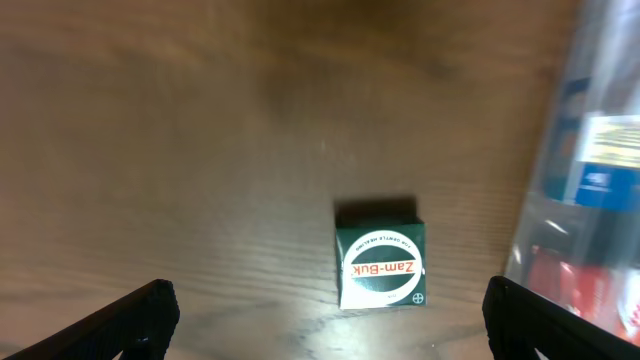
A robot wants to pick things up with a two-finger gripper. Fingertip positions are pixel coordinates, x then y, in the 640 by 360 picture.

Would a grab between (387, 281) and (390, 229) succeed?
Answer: No

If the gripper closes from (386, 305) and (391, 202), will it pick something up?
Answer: Yes

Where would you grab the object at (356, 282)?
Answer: [[321, 260], [431, 253]]

